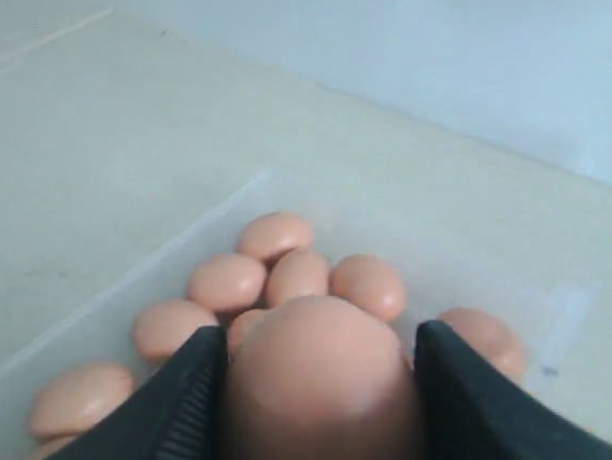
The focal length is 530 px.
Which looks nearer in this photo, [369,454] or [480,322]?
[369,454]

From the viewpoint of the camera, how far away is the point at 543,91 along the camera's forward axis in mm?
466

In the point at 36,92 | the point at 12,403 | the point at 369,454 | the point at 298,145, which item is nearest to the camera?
the point at 369,454

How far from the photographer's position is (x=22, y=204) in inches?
19.33

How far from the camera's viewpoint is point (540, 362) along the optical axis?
36.0cm

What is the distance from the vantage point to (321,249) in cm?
42.9

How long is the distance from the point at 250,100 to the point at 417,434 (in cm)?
55.1

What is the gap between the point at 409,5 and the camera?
0.497m

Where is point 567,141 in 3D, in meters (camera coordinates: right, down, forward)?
(0.237, -0.080, 0.480)

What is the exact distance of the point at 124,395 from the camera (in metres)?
0.321

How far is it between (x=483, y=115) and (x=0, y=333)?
0.453 metres

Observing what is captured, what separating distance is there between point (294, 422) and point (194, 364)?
0.069ft

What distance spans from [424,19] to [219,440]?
0.475m

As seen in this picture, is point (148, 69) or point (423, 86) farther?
point (148, 69)

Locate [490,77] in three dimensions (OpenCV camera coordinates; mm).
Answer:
(171, -142, 488)

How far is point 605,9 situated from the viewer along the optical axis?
39.9 centimetres

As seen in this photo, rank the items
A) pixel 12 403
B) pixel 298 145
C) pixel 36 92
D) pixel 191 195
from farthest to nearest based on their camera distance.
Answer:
pixel 36 92 → pixel 298 145 → pixel 191 195 → pixel 12 403

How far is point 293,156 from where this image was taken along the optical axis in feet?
1.753

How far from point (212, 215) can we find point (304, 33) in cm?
30.6

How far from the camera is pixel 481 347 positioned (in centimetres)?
30.9

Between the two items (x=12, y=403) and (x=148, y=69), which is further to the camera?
(x=148, y=69)

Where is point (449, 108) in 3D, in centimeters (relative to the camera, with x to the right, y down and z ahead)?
(14.5, -12.4, 53.5)

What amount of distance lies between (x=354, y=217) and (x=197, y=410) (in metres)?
0.380
